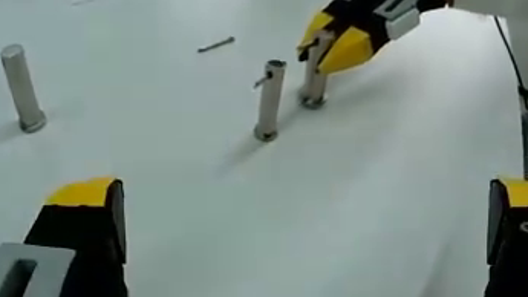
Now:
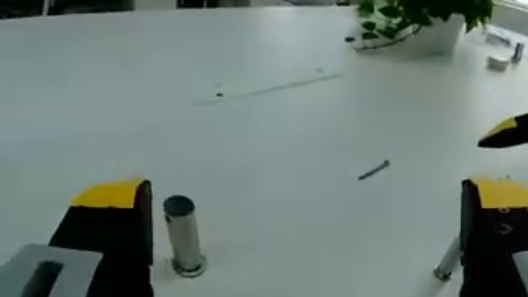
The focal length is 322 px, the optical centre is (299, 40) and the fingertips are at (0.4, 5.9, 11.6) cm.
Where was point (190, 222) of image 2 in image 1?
[20, 64]
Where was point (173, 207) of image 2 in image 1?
[6, 52]
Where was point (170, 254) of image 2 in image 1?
[15, 116]
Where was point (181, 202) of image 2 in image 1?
[14, 48]
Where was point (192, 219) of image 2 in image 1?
[22, 62]
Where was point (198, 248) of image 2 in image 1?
[34, 99]
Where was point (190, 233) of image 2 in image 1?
[22, 77]
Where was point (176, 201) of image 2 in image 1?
[11, 47]
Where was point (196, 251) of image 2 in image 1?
[33, 103]
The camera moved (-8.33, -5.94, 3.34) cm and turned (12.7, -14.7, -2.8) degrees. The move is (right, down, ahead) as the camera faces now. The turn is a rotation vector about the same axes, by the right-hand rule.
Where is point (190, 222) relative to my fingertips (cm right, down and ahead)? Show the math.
Same point in image 1: (20, 64)
Lens distortion: too large to triangulate
Depth by eye ≈ 16.3 cm
Right of the camera ≈ -6.6 cm
Down from the camera ≈ 10.9 cm
From the fingertips = (right, down, depth) - fingertips = (-6.6, 10.9, 16.3) - (0.4, 5.9, 11.6) = (-7.0, 5.0, 4.7) cm
Between the fingers? no
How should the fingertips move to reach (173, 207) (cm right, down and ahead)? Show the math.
Same point in image 1: (6, 52)
Lens distortion: too large to triangulate
Depth by eye ≈ 16.2 cm
Right of the camera ≈ -7.5 cm
Down from the camera ≈ 9.9 cm
From the fingertips = (right, down, depth) - fingertips = (-7.5, 9.9, 16.2) - (0.4, 5.9, 11.6) = (-7.9, 4.0, 4.6) cm
Between the fingers? no
